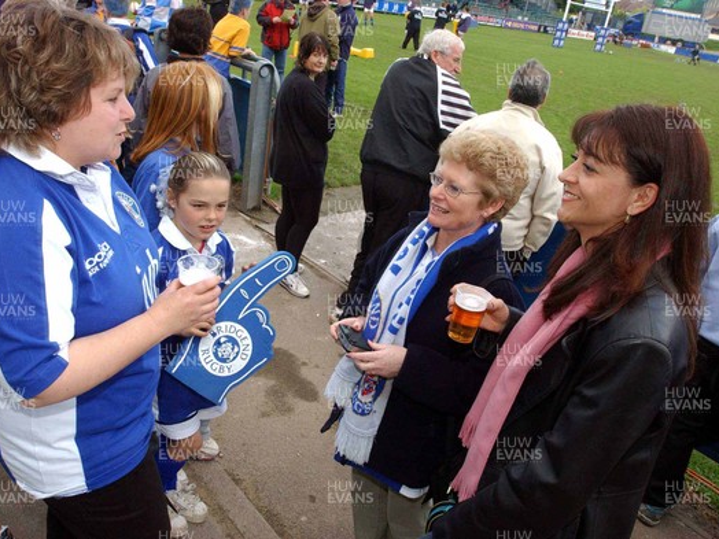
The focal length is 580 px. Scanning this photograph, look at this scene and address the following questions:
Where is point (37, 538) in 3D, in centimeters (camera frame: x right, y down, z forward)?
(-148, 124, 266)

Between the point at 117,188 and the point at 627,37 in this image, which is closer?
the point at 117,188

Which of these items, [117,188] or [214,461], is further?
[214,461]

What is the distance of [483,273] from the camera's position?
2.21m

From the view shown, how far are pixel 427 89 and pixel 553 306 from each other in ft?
9.76

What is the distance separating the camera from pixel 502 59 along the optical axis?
24.4 metres

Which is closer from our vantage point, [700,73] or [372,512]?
[372,512]

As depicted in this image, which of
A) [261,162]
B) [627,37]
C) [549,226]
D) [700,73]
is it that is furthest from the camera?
[627,37]

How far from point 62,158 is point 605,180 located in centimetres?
145

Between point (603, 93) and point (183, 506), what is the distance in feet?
65.7

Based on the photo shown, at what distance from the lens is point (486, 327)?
84.6 inches

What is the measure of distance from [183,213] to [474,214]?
126 cm

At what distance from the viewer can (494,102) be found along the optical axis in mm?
14297

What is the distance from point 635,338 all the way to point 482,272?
864 millimetres

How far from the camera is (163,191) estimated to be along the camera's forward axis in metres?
2.64

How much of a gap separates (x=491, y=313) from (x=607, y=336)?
27.7 inches

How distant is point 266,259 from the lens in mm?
2247

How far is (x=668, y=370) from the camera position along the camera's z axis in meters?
1.37

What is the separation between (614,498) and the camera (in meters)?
1.54

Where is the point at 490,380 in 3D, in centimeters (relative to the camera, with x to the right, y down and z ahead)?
(47, 39, 205)

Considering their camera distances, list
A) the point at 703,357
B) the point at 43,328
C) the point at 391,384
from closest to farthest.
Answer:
the point at 43,328 → the point at 391,384 → the point at 703,357

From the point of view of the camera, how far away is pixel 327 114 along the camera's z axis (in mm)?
4622

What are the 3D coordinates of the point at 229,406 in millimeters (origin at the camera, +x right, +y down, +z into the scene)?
(-821, 869, 3662)
